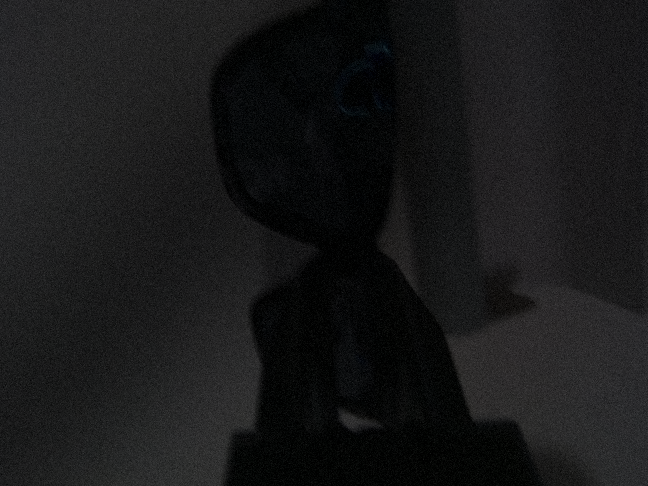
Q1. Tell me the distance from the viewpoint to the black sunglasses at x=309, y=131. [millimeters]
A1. 115

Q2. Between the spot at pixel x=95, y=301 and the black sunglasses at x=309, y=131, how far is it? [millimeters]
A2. 110

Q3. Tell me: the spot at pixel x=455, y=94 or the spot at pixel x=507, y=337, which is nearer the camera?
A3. spot at pixel x=455, y=94

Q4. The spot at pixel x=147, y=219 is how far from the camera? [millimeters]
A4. 156

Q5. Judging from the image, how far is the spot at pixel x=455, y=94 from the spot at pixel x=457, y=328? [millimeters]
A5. 105

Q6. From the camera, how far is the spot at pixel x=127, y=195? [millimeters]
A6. 153

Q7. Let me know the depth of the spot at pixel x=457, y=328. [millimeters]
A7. 179

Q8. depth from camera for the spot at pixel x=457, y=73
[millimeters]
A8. 176

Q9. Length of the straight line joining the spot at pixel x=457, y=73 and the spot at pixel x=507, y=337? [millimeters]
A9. 138

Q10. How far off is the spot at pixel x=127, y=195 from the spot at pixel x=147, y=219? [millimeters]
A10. 11

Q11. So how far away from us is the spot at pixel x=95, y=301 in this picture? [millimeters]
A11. 156

